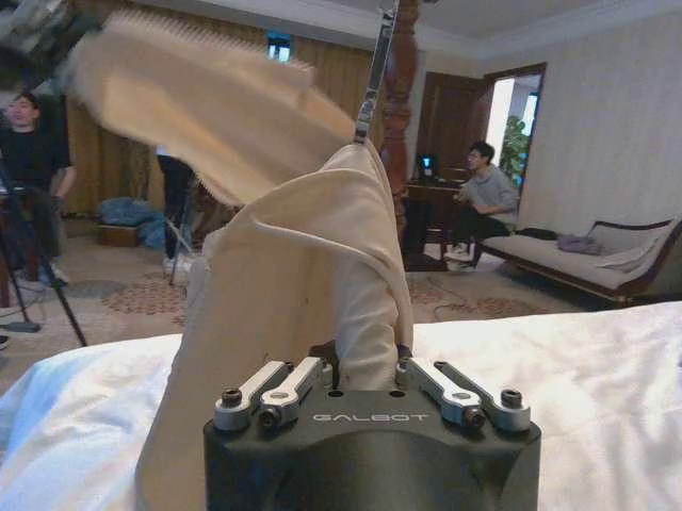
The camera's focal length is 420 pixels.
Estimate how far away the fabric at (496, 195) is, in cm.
384.9
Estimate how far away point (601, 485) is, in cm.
49.6
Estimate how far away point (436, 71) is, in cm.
485.9
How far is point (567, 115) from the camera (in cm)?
400.9
